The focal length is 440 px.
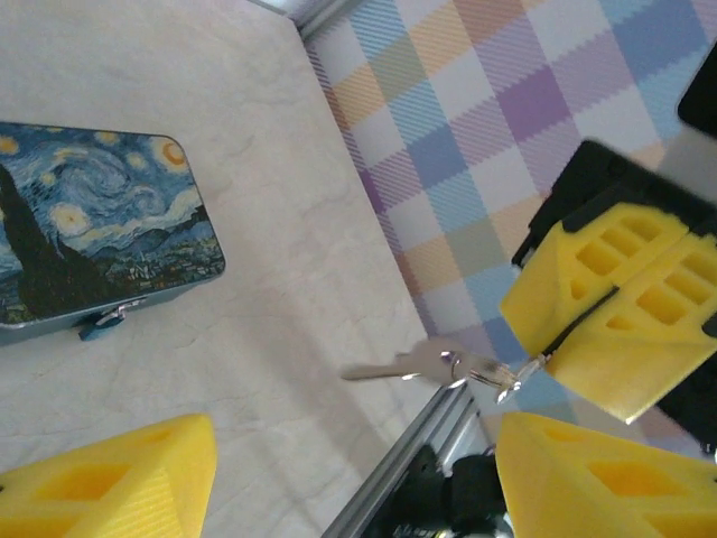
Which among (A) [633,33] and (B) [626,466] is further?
(A) [633,33]

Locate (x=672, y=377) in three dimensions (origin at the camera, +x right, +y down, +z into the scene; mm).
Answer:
(81, 27, 110)

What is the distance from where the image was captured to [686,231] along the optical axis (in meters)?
0.130

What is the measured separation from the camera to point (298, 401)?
0.489m

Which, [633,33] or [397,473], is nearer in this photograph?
[397,473]

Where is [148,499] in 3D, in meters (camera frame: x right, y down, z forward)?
(-0.031, 0.034, 0.065)

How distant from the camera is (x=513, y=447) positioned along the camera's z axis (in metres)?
0.084

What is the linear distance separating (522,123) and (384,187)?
0.267 meters

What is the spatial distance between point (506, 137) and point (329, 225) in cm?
33.3

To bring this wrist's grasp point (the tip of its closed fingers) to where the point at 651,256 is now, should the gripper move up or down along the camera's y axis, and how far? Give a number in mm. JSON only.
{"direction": "up", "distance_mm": 39}

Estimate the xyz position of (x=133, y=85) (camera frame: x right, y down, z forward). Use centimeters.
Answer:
(-22.9, -19.3, 45.6)

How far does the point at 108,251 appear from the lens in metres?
0.296

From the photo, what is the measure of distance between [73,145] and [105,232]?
2.57 inches

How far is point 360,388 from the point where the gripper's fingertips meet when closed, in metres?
0.505

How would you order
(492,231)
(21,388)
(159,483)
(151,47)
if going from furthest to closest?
(492,231)
(151,47)
(21,388)
(159,483)

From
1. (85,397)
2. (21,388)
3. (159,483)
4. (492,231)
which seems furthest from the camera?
(492,231)

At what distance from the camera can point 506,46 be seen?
695 mm

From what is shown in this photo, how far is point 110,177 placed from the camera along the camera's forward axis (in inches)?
12.40

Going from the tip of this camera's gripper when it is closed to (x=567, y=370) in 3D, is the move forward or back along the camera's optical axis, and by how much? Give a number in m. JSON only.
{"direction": "forward", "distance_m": 0.019}

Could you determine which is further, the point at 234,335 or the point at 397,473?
the point at 397,473

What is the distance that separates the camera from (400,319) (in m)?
0.727

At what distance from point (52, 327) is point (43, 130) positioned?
13.2 cm

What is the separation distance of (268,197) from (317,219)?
9.2 centimetres

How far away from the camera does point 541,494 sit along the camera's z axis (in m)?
0.073

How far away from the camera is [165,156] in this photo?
1.184ft

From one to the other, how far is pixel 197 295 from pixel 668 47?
691 mm

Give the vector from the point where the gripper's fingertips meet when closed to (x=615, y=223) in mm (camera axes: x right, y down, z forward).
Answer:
(78, -49, 38)
